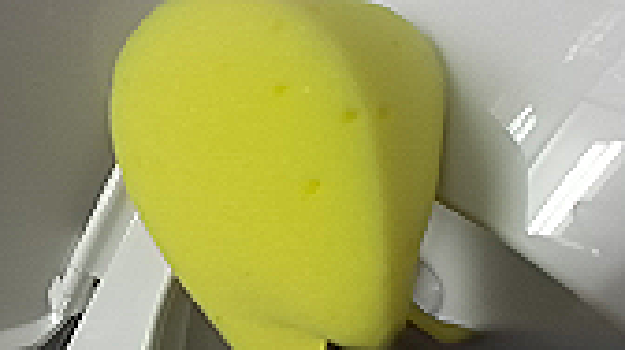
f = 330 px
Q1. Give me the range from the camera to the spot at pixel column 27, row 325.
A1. 24.3 centimetres

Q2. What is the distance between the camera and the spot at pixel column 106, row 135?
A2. 22.4 centimetres

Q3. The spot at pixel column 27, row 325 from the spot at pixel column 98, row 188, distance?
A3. 12.0 centimetres

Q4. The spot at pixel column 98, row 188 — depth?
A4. 23.5 centimetres

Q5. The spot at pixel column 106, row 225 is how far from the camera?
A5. 22.9 centimetres

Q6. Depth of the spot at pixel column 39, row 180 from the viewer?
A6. 21.5 centimetres

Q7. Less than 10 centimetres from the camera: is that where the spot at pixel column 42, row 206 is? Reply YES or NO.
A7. NO

